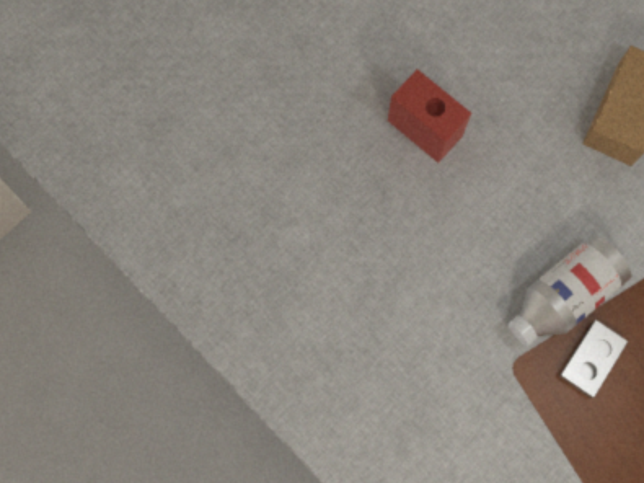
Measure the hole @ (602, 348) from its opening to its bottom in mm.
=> 6
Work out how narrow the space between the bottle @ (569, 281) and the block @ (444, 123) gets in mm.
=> 170
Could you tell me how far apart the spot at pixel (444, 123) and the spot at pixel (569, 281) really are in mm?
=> 209
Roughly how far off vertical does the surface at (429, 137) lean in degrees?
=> 1
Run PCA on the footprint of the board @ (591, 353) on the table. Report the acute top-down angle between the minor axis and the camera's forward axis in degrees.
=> 54
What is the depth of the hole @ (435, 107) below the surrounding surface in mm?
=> 15
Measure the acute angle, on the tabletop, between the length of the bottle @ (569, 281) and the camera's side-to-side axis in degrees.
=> 38
